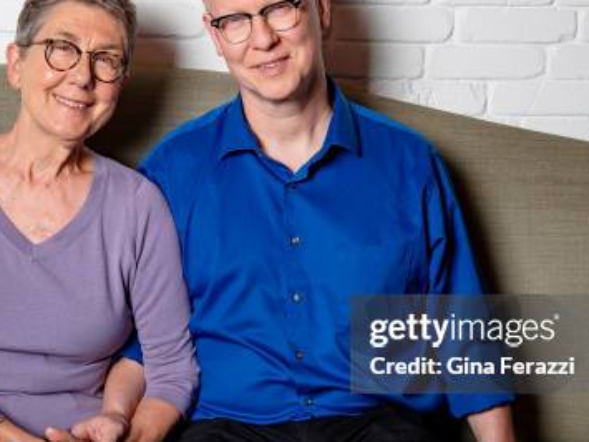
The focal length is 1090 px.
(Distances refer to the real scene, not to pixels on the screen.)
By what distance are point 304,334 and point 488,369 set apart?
0.33 m

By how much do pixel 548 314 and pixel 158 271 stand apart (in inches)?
30.9

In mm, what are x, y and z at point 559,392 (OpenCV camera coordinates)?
(507, 329, 2101)

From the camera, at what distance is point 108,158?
1955 mm

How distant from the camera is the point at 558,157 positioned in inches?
86.7

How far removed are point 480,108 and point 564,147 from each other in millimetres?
280

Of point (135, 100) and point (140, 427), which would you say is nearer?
point (140, 427)

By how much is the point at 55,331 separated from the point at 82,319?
0.05m

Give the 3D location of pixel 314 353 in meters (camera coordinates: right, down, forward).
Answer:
(0.03, 0.22, 1.82)

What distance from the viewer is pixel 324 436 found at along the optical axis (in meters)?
1.74

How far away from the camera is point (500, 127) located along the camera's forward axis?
223 centimetres

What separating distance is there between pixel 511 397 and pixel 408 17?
2.95 ft

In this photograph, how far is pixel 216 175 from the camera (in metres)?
1.89

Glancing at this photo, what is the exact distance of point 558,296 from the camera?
2.13 m

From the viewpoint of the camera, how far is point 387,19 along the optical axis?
2.37 metres

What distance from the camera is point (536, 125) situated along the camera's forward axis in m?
2.47

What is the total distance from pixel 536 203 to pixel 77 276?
0.93m

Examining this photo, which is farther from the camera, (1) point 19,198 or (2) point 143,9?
(2) point 143,9

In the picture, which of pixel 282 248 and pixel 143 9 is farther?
pixel 143 9

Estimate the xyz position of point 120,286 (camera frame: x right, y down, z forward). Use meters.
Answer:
(-0.29, 0.11, 1.80)

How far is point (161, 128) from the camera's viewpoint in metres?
2.11
